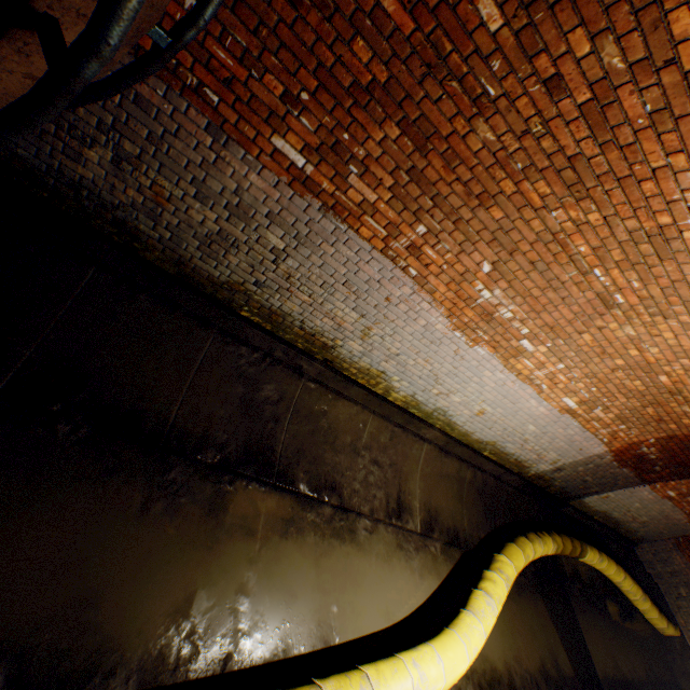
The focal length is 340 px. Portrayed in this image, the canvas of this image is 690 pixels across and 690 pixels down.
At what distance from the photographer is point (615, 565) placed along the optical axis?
26.4 ft

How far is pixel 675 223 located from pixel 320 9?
276cm

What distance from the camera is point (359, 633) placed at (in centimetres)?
373

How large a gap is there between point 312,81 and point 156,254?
2.18 metres

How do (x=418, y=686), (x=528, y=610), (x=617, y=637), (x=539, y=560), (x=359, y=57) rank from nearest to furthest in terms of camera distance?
(x=359, y=57), (x=418, y=686), (x=528, y=610), (x=539, y=560), (x=617, y=637)

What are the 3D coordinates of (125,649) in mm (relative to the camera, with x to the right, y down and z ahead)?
(-1576, 2188, 2479)

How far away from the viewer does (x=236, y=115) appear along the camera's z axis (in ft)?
8.34

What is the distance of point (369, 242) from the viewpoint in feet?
10.7

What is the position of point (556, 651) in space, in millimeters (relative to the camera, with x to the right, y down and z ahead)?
(3672, 5317, 5980)

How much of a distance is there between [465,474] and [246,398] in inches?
170

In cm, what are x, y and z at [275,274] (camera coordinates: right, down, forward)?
(-72, -73, 358)

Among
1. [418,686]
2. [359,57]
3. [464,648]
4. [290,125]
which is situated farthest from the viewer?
[464,648]

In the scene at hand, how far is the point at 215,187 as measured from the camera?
116 inches

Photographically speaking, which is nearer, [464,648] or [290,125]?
[290,125]

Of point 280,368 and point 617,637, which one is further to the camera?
point 617,637

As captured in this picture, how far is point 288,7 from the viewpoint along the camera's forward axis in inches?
81.0

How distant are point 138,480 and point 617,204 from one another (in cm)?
445

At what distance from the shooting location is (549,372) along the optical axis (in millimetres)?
4582

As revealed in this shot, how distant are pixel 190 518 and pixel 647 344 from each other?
5.08m

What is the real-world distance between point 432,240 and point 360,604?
13.2ft

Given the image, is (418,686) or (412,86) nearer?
(412,86)

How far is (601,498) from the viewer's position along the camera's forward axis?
782 centimetres

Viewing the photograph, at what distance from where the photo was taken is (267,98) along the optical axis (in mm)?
2447
